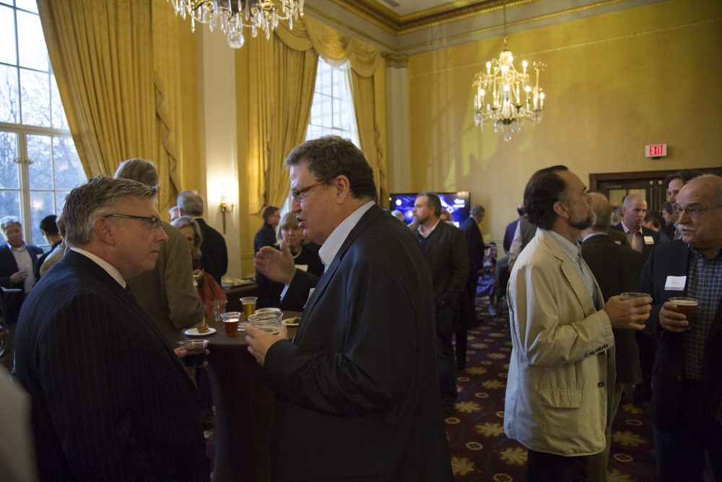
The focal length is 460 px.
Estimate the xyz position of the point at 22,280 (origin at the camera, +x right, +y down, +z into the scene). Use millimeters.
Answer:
(-3114, 365, 4203)

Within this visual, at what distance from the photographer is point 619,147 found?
8188 mm

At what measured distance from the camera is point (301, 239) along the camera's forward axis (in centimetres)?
372

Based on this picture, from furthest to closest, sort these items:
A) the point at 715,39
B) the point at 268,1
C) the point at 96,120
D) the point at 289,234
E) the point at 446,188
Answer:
1. the point at 446,188
2. the point at 715,39
3. the point at 96,120
4. the point at 268,1
5. the point at 289,234

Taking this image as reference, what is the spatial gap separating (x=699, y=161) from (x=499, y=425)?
22.1 feet

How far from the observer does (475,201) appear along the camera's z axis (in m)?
9.60

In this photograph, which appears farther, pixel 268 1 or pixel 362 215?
pixel 268 1

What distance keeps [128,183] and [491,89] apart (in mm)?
8807

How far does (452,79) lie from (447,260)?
272 inches

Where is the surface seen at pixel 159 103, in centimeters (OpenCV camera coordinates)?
(-254, -173, 578)

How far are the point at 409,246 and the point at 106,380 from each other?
0.86 m

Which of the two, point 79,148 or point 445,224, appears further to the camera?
point 79,148

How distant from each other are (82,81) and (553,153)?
7.72 metres

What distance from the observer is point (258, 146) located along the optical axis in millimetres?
7238

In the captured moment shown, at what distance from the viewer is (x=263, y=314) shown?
82.0 inches

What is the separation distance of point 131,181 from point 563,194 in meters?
1.63

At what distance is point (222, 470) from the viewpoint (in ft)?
8.07

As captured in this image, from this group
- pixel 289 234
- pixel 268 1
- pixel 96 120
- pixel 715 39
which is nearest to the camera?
pixel 289 234

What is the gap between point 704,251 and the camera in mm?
1927

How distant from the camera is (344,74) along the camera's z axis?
9.12 meters

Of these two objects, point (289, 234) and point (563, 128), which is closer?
point (289, 234)

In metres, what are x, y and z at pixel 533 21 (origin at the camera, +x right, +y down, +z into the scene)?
(3.28, -4.19, 8.73)

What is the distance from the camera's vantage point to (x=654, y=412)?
1.91 m
